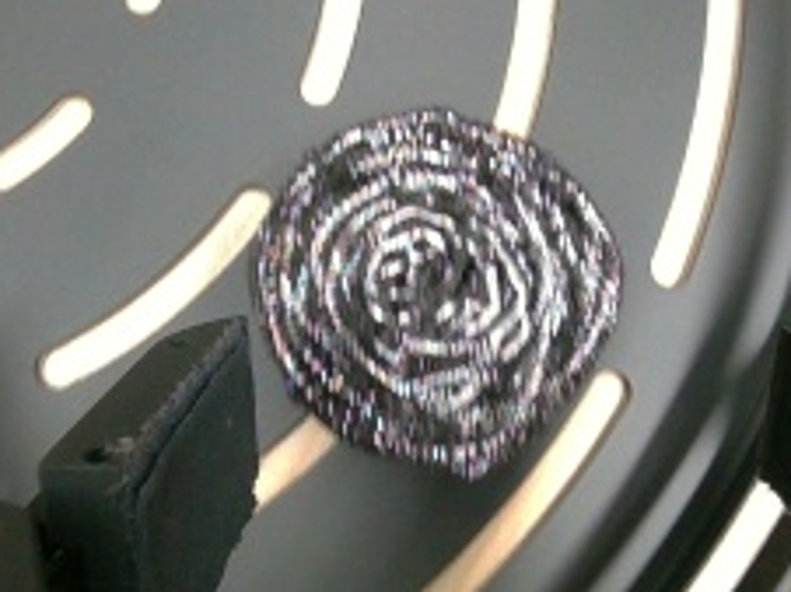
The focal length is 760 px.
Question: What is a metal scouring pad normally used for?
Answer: Scrubbing pots and pans

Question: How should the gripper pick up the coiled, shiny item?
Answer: Squeeze it gently around its sides and lift straight up, since it is likely springy and its strands could snag.

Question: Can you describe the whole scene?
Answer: A round, coiled scrubber with a shiny metallic look rests on a dark grey surface. The surface has curved slots with a pale colour showing through them. Part of a black gripper finger is visible at the lower left, with another dark part at the right edge.

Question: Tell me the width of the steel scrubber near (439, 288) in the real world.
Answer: Around 2.2 inches across.

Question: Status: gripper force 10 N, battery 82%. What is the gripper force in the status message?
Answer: 10 N

